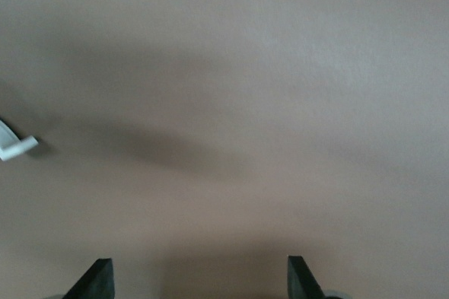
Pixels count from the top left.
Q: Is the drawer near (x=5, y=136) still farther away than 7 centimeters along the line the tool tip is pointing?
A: yes
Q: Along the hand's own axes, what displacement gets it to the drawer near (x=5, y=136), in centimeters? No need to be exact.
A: 20 centimeters left, 7 centimeters up, 13 centimeters forward
